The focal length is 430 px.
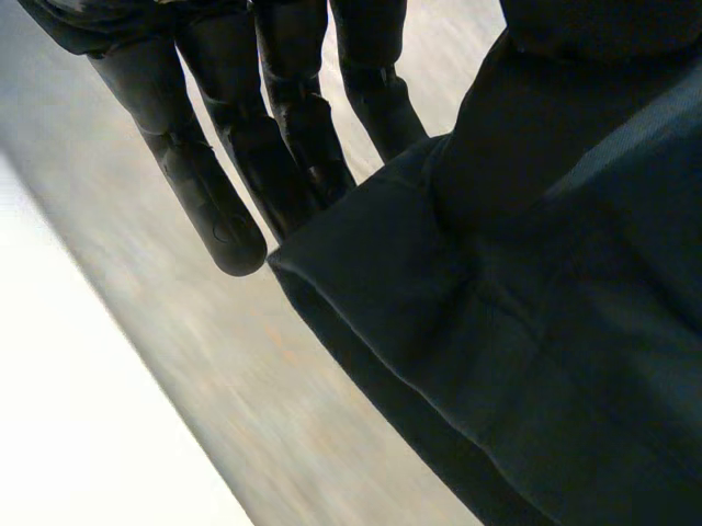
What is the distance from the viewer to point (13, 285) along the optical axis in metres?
0.723

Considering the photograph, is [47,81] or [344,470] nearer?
[344,470]

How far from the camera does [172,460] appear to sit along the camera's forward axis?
732mm

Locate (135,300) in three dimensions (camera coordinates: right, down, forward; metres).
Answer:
(-0.427, 0.067, 0.844)

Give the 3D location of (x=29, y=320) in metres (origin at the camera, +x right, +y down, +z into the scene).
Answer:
(-0.531, 0.089, 0.702)

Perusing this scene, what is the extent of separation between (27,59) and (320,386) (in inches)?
39.13

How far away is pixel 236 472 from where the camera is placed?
0.753 metres

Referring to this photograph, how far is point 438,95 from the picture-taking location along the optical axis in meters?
0.874

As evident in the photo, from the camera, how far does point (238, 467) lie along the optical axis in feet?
2.478

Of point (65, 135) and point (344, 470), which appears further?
point (65, 135)

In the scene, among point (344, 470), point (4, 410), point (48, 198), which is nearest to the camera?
point (4, 410)

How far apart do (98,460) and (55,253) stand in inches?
16.73

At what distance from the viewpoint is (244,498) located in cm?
74.1

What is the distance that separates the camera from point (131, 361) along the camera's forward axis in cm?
79.8

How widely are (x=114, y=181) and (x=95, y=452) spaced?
0.536 meters

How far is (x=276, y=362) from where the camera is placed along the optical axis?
78.9 centimetres

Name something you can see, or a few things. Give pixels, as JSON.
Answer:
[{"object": "shorts", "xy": [528, 329]}]

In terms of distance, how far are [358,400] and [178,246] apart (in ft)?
1.520
